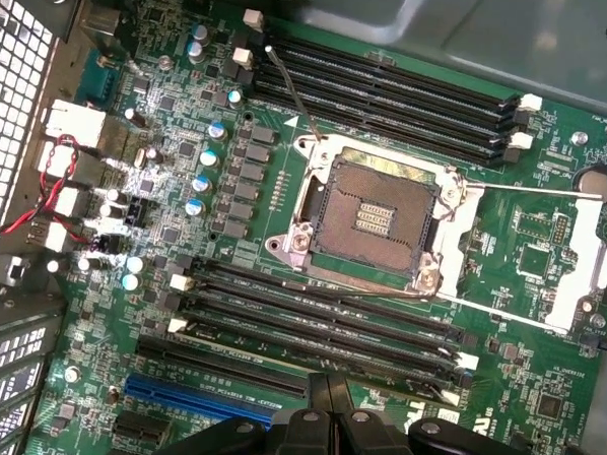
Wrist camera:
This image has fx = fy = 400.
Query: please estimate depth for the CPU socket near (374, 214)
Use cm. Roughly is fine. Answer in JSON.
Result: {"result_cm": 22}
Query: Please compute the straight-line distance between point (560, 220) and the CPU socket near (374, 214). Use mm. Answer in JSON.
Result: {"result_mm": 105}
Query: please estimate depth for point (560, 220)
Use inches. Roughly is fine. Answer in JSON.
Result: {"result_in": 9}
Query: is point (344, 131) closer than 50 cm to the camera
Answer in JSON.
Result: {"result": true}
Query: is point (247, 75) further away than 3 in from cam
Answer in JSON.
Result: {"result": true}
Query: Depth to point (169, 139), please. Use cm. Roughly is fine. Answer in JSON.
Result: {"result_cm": 21}
